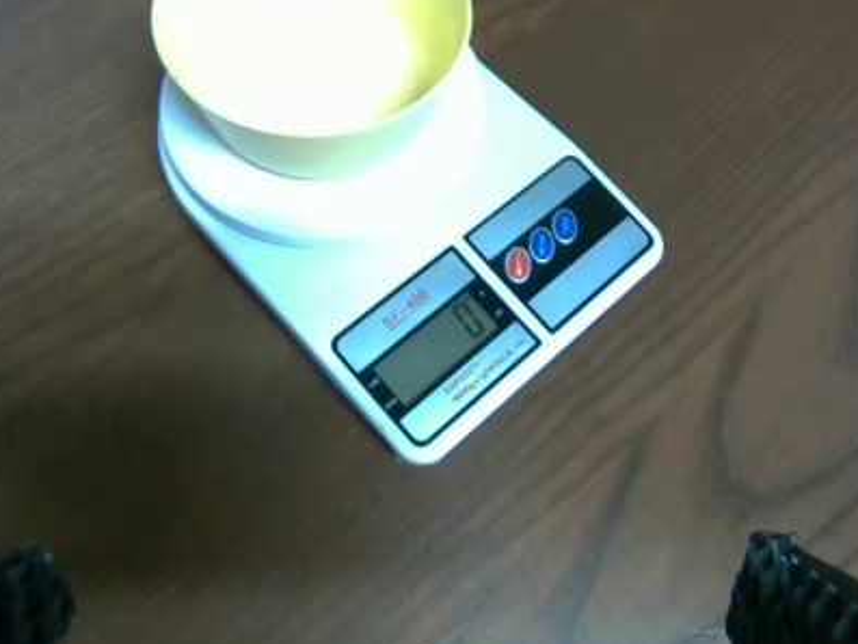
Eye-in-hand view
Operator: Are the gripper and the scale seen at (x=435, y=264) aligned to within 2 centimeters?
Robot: Nope.
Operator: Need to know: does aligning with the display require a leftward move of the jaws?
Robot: Nope.
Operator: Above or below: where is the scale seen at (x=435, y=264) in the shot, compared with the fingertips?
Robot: In the shot, the scale seen at (x=435, y=264) is above the fingertips.
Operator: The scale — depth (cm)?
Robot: 29 centimeters.
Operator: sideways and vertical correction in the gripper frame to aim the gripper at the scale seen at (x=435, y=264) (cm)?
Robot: Right by 1 centimeter, then down by 3 centimeters.
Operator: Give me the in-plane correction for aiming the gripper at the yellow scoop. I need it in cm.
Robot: Left by 4 centimeters, then up by 6 centimeters.
